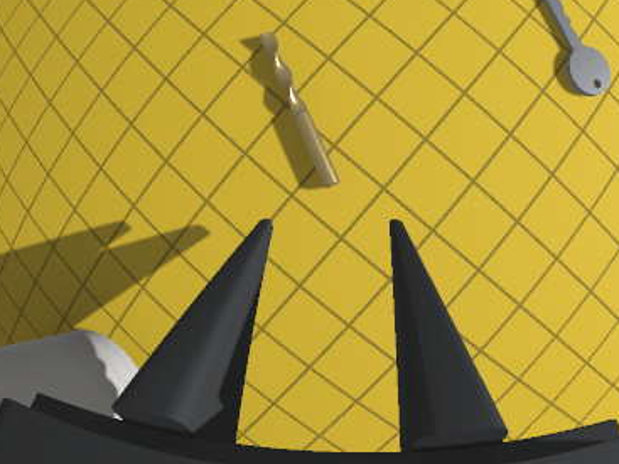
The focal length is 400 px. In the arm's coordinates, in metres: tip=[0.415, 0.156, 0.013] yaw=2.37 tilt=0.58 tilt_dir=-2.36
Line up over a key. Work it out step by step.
Key: at (581, 56)
Spot straight below the gripper: (337, 216)
Offset right in the picture ~ 0.101 m
Offset up in the picture ~ 0.066 m
Picture right, in the arm's axes = (cos(yaw), sin(yaw)) = (cos(2.37), sin(2.37)) = (-0.717, 0.697)
Picture up, in the arm's axes = (-sin(yaw), cos(yaw)) = (-0.697, -0.717)
Move = offset right * picture right + offset up * picture up = 0.101 * (-0.717, 0.697) + 0.066 * (-0.697, -0.717) = (-0.118, 0.023) m
New position = tip + move = (0.415, 0.156) + (-0.118, 0.023) = (0.297, 0.179) m
Distance to move = sqrt((-0.118)**2 + 0.023**2) = 0.120 m
Lined up before moving (within 0.02 m)? 0.120 >= 0.02, so no
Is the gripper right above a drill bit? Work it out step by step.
Drill bit: at (301, 115)
Spot straight below the gripper: (337, 216)
Offset right in the picture ~ -0.013 m
Offset up in the picture ~ 0.036 m
Picture right, in the arm's axes = (cos(yaw), sin(yaw)) = (cos(2.37), sin(2.37)) = (-0.717, 0.697)
Picture up, in the arm's axes = (-sin(yaw), cos(yaw)) = (-0.697, -0.717)
Move = offset right * picture right + offset up * picture up = -0.013 * (-0.717, 0.697) + 0.036 * (-0.697, -0.717) = (-0.016, -0.035) m
New position = tip + move = (0.415, 0.156) + (-0.016, -0.035) = (0.399, 0.121) m
Distance to move = sqrt((-0.016)**2 + (-0.035)**2) = 0.038 m
Lined up (within 0.02 m)? 0.038 >= 0.02, so no
